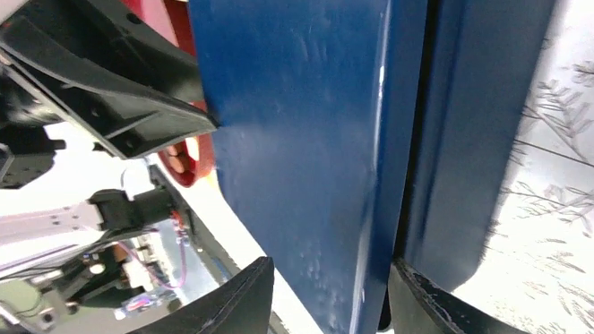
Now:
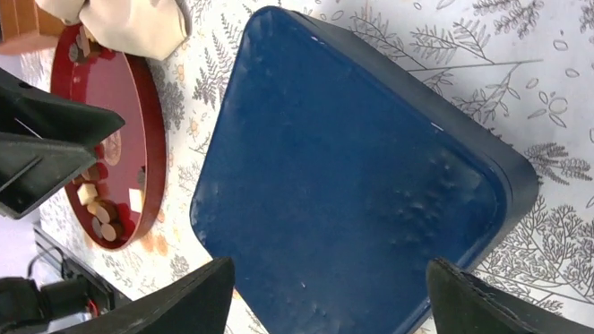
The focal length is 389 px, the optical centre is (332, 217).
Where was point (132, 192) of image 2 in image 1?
[188, 140]
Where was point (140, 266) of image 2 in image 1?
[207, 199]
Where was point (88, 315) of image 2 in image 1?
[173, 222]
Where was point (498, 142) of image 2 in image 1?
hidden
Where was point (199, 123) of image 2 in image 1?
hidden
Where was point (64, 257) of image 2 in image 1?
[150, 163]
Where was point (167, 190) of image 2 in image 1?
hidden
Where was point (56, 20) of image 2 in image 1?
out of view
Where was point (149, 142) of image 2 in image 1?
hidden
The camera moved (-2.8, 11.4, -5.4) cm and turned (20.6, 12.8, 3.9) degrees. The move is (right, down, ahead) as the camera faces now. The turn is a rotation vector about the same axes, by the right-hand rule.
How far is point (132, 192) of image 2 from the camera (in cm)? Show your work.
Same point in image 1: (188, 140)
Lens distortion: small
Without the rotation = (188, 140) rotated by (-20.6, -12.8, -3.9) degrees = (77, 296)
Disparity in y = 296 - 192 = 104 px
Pixels from centre = 296 - 217 = 79 px
Depth = (focal length × move down - pixels from centre × move ahead) / disparity = (389 × 11.4 - 79 × (-5.4)) / 104 = (4434.6 - (-426.6)) / 104 = 4861.2 / 104 = 46.7 cm
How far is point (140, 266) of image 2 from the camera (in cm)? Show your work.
Same point in image 1: (207, 199)
Lens distortion: small
Without the rotation = (207, 199) rotated by (-20.6, -12.8, -3.9) degrees = (94, 363)
Disparity in y = 363 - 266 = 97 px
Pixels from centre = 363 - 217 = 146 px
Depth = (focal length × move down - pixels from centre × move ahead) / disparity = (389 × 11.4 - 146 × (-5.4)) / 97 = (4434.6 - (-788.4)) / 97 = 5223 / 97 = 53.8 cm
